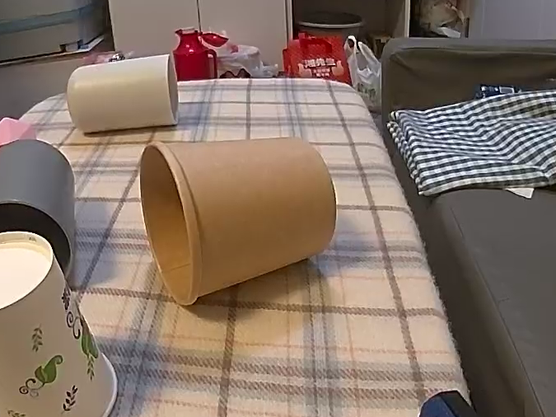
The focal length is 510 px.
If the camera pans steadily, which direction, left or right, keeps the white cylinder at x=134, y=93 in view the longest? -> left
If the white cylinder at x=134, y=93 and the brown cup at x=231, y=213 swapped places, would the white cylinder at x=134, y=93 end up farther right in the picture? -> yes
